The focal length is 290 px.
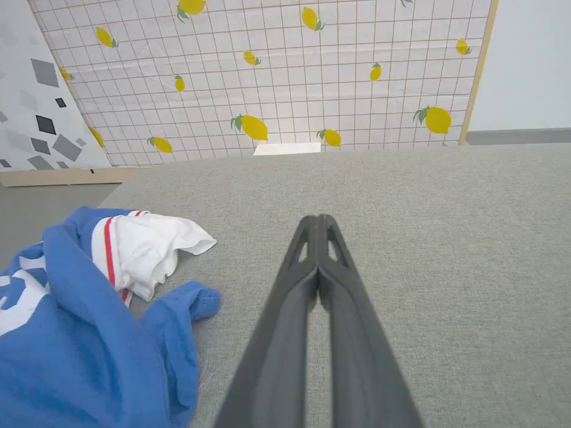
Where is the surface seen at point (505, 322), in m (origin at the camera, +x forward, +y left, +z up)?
(0.195, -0.155, -0.077)

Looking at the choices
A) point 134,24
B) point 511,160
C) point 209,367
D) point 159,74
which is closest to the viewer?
point 209,367

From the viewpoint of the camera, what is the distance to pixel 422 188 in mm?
323

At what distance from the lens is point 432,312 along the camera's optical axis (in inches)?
8.30

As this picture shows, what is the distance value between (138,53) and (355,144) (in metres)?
0.66

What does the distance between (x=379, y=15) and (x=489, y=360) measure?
757 mm

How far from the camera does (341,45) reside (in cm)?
71.9

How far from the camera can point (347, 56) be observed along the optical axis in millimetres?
733

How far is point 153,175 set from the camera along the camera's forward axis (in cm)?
46.0

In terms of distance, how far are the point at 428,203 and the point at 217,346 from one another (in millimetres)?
241

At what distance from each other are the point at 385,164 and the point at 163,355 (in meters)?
0.32

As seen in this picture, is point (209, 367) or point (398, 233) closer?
point (209, 367)

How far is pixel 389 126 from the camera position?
835 millimetres

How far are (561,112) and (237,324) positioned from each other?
1236 mm

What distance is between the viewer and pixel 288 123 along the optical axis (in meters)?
0.87

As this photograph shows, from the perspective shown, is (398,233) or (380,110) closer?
(398,233)

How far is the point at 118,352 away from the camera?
186mm

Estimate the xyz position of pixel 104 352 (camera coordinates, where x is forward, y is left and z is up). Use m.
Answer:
(0.196, 0.117, -0.089)

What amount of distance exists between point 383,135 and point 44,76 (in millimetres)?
1008

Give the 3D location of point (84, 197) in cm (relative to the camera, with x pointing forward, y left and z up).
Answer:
(105.8, 70.5, 5.8)

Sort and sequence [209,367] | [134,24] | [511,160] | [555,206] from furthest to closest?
[134,24], [511,160], [555,206], [209,367]

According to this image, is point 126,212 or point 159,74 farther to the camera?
point 159,74

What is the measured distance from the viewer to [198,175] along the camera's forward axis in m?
0.43
